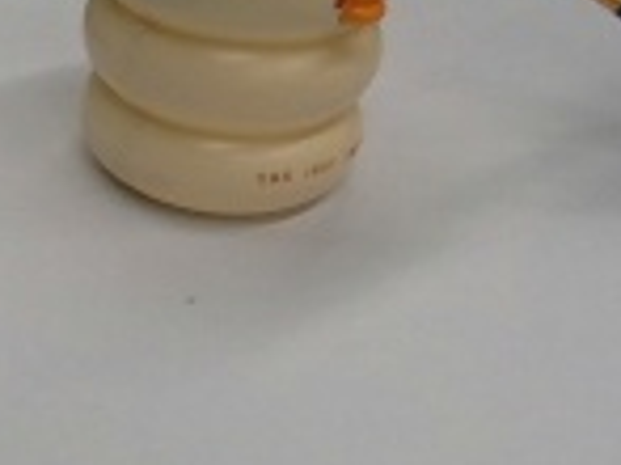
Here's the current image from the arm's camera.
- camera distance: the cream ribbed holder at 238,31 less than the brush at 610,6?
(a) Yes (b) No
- a
